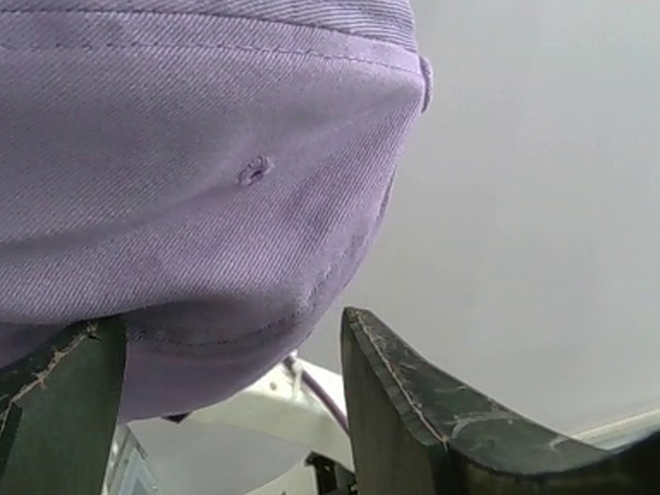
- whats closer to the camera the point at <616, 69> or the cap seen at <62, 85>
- That's the cap seen at <62, 85>.
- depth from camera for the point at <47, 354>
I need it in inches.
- Roughly 4.2 inches from the viewpoint.
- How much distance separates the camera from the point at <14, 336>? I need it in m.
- 0.131 metres.
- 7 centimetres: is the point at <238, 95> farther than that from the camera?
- Yes
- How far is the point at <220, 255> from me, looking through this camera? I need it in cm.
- It's roughly 13.9 centimetres from the lens.
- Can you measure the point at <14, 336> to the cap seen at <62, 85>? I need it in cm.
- 5.5 centimetres
